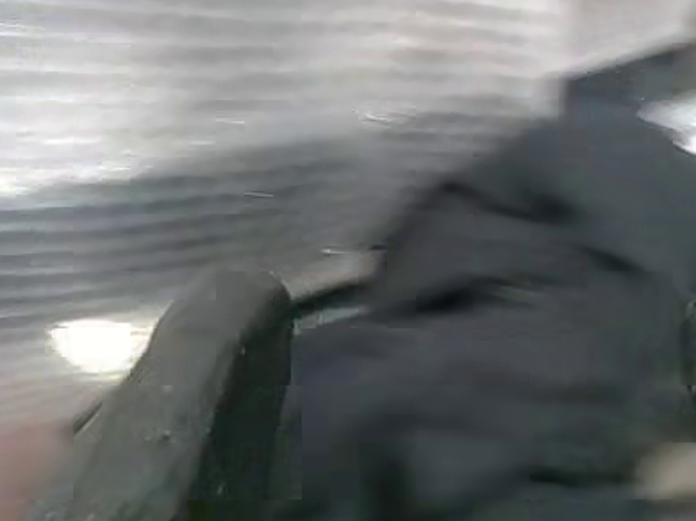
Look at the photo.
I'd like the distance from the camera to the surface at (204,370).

7.1 cm

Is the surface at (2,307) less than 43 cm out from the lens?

yes

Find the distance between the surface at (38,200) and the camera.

20.6 cm

